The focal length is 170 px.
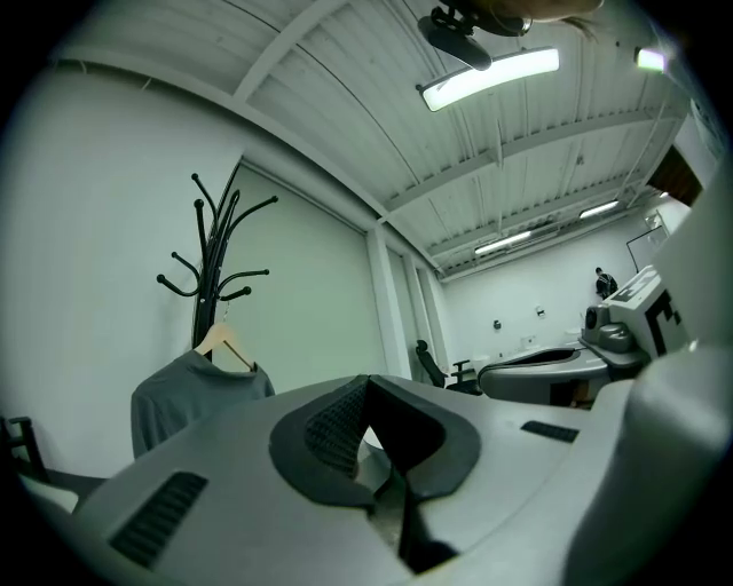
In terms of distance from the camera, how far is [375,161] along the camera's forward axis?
153.8 centimetres

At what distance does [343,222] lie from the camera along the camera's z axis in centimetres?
185.6

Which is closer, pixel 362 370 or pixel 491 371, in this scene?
pixel 491 371

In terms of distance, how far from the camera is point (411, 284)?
2806 millimetres

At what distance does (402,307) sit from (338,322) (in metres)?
1.261

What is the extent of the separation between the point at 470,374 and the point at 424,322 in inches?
91.87

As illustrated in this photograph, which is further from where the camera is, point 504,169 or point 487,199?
point 487,199

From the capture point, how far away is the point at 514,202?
2180mm

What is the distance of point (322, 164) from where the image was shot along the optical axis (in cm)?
128.9

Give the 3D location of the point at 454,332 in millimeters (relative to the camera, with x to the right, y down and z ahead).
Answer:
(2285, 1067, 4213)

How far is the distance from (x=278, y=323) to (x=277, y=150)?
4.298 feet

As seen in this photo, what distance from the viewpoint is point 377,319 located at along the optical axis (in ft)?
6.021

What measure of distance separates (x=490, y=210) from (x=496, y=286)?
2.252 metres

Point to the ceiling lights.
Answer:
[493, 77]

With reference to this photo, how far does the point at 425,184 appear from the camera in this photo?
182.1 centimetres

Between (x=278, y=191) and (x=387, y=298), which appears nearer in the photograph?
(x=278, y=191)

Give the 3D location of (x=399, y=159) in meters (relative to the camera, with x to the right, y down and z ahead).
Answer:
(0.333, -1.394, 1.537)

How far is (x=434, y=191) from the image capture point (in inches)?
70.40
